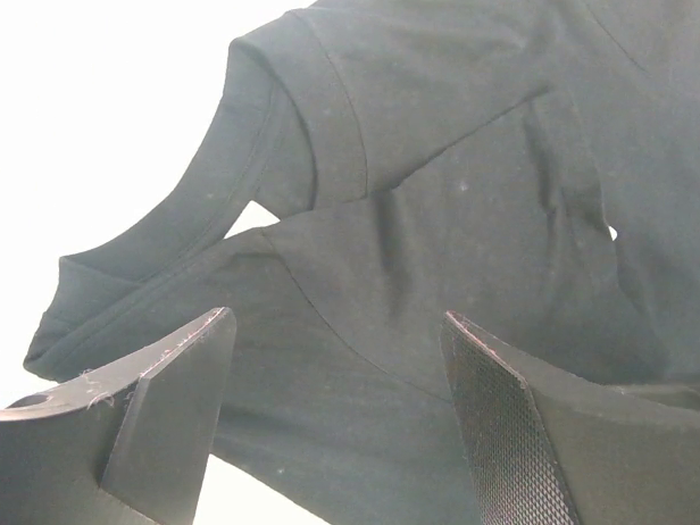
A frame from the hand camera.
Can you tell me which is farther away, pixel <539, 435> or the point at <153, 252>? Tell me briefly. The point at <153, 252>.
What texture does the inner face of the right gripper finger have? a fine, bumpy grid
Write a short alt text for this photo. A dark, rumpled garment lies on a white surface in front of two gripper fingers.
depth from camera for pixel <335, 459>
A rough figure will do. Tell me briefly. Depth: 9 in.
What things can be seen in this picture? a dark garment, two gripper fingers, a white surface
